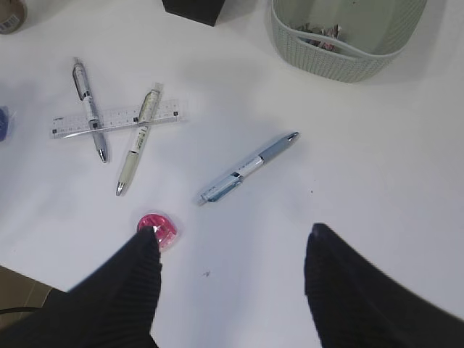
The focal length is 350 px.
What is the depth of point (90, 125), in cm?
44.0
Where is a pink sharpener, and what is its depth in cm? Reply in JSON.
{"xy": [164, 230], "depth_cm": 39.9}
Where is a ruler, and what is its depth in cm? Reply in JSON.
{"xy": [119, 119], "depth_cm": 44.4}
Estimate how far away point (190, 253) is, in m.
0.407
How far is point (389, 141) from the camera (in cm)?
42.5
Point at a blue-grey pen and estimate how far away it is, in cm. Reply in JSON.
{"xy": [234, 179], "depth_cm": 41.4}
